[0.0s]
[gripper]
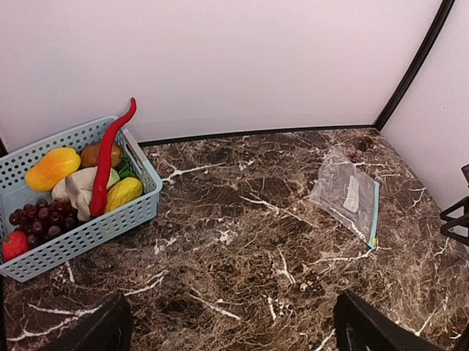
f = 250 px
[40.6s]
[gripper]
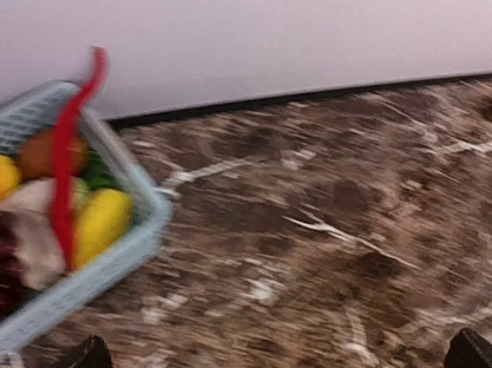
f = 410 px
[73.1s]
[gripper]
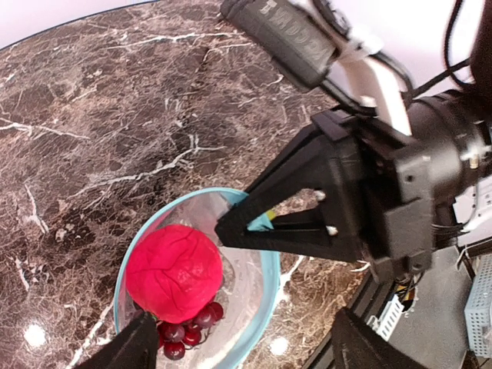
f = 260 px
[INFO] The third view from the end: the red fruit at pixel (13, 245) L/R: left
